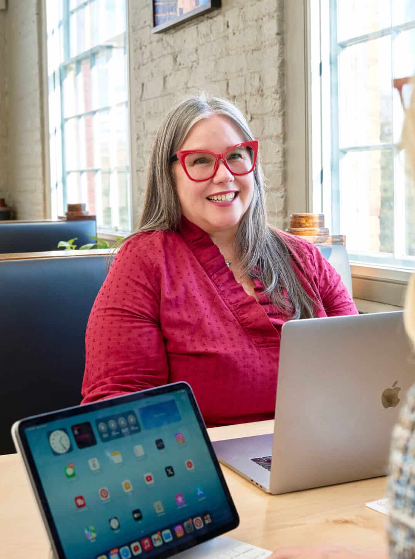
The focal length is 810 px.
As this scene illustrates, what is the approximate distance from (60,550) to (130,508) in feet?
0.31

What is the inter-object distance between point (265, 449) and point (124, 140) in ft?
11.6

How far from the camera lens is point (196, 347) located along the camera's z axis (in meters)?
1.60

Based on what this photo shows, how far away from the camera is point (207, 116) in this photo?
1780mm

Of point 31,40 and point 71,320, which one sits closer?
point 71,320

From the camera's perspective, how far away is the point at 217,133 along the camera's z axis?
1775 millimetres

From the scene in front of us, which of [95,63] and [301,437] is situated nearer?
[301,437]

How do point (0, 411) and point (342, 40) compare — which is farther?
point (342, 40)

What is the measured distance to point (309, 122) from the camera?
9.06 feet

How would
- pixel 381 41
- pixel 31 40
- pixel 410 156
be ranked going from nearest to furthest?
pixel 410 156, pixel 381 41, pixel 31 40

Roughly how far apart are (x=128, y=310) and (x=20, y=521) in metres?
0.63

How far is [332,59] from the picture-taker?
9.00ft

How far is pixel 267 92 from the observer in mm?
2966

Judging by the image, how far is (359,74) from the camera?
8.72ft

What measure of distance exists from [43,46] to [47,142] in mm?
692

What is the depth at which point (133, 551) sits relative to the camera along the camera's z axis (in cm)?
83

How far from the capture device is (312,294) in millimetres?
1790

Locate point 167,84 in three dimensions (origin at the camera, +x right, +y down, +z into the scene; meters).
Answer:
(-0.19, -0.93, 3.83)

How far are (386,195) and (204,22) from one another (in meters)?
1.32

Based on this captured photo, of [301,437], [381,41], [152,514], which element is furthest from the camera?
[381,41]

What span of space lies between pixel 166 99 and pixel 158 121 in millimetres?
134

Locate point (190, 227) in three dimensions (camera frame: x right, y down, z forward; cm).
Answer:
(-4, -11, 176)

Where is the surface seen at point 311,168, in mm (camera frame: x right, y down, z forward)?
(357, -380, 2773)
